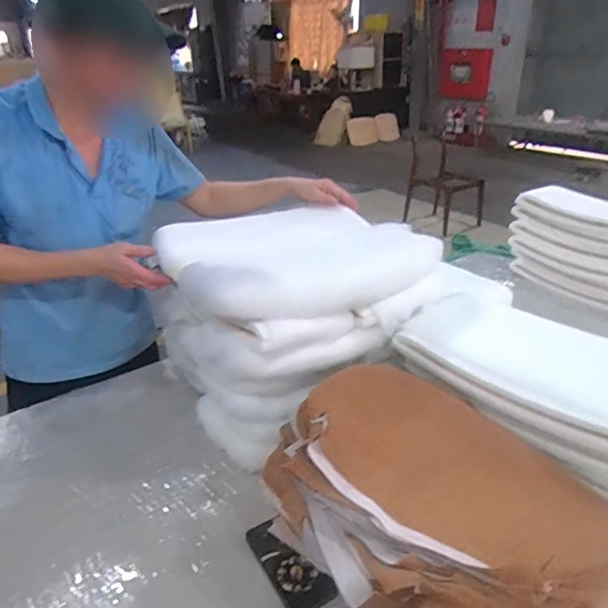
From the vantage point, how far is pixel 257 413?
944 mm

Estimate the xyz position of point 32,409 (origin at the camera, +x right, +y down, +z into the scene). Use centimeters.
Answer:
(-61.0, 23.6, 115.1)

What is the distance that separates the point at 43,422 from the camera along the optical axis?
1.117 meters

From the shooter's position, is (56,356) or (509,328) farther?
(56,356)

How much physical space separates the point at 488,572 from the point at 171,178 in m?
1.058

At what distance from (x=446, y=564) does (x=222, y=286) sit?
0.515m

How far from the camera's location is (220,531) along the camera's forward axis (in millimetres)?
839

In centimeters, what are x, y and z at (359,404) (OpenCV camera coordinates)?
(8.5, 15.4, 78.6)

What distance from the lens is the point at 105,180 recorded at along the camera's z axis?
108.9cm

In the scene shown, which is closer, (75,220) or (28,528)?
(28,528)

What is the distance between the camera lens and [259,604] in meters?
0.741

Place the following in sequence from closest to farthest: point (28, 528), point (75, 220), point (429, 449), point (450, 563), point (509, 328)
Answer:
point (450, 563) < point (429, 449) < point (28, 528) < point (509, 328) < point (75, 220)

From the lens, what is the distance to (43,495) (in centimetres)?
92.2

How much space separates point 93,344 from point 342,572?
835 millimetres

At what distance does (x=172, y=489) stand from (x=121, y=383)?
1.364 feet

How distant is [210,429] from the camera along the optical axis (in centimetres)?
102.3

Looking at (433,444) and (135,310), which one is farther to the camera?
(135,310)

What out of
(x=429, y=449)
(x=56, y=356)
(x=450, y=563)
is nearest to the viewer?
(x=450, y=563)

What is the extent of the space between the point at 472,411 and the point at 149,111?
0.870m

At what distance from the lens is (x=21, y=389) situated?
3.856 feet

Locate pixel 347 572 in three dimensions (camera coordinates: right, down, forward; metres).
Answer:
(0.054, 0.336, 0.641)

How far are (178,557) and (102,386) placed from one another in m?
0.555

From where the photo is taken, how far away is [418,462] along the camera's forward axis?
0.726m
